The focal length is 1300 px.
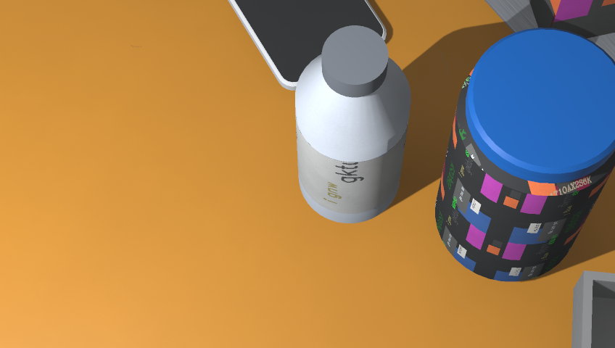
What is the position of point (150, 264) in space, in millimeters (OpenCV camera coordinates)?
(-84, 49, 696)

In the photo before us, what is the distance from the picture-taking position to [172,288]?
2.267 ft

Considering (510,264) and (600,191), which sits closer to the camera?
(600,191)

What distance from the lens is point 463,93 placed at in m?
0.587

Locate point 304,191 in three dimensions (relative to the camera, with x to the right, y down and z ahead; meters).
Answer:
(-0.001, 0.009, 0.698)

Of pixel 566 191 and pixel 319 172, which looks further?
pixel 319 172

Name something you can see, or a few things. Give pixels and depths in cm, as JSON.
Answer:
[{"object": "jar", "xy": [527, 153], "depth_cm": 55.6}]

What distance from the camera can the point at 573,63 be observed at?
1.877ft

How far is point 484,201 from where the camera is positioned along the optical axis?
1.969ft

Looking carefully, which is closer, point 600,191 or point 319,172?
point 600,191

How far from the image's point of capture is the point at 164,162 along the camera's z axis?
719 mm

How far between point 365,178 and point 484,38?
5.79 inches

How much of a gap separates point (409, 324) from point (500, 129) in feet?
0.523

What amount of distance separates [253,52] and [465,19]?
12.4 cm

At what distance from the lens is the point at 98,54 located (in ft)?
2.444

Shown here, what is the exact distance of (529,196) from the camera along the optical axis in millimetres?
573

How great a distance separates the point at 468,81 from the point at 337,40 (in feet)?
0.205

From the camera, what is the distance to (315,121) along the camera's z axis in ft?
2.001
